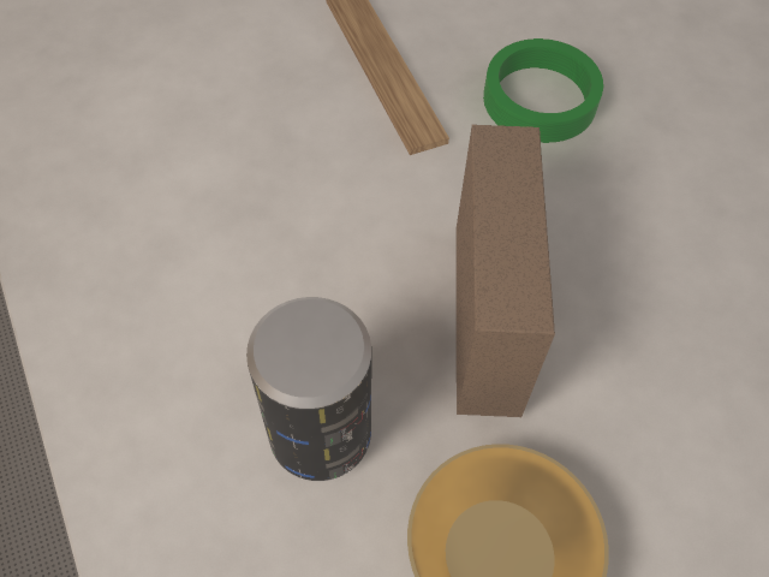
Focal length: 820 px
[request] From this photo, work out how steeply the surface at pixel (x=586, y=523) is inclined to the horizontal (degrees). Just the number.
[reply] 61
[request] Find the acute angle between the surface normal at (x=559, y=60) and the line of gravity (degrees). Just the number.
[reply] 90
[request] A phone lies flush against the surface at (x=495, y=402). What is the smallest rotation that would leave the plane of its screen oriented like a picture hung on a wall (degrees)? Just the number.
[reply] 0
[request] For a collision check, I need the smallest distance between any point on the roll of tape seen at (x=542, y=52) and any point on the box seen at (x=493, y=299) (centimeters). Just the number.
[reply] 9.5
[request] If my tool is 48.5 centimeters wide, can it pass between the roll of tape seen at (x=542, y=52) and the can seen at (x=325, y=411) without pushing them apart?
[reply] no
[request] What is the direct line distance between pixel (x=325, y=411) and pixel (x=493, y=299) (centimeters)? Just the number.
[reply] 11.2
